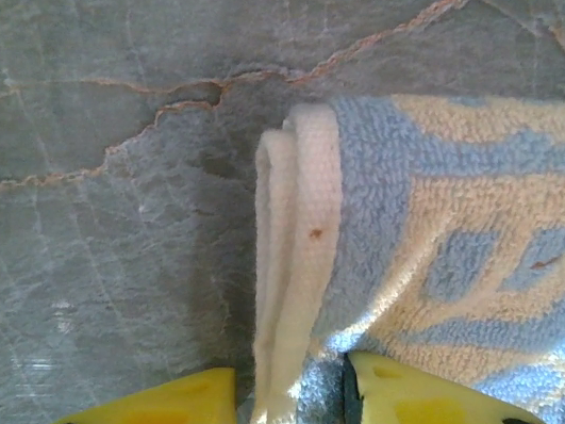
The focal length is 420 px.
Operator: I'm wondering how far the towel seen at [459, 229] is from the spot at pixel [329, 406]. [centimeters] Leave out the unit.
Robot: 4.6
Operator: how far away is the spot at pixel [161, 364] from the camera in this shot
[centimeters] Leave out the unit.
Robot: 9.0
Operator: So how far away from us is the spot at pixel [59, 418] in this picture (centimeters)? Leave out the unit.
Robot: 8.9
Operator: Find the distance between the towel seen at [459, 229] and the camera. [centimeters] Leave out the unit.
Robot: 7.9
Operator: Camera distance of the spot at pixel [329, 406] (centimeters)? Leave out the unit.
Robot: 8.9
Operator: Depth to the spot at pixel [107, 290], please. [centimeters] Leave out the unit.
Robot: 8.5
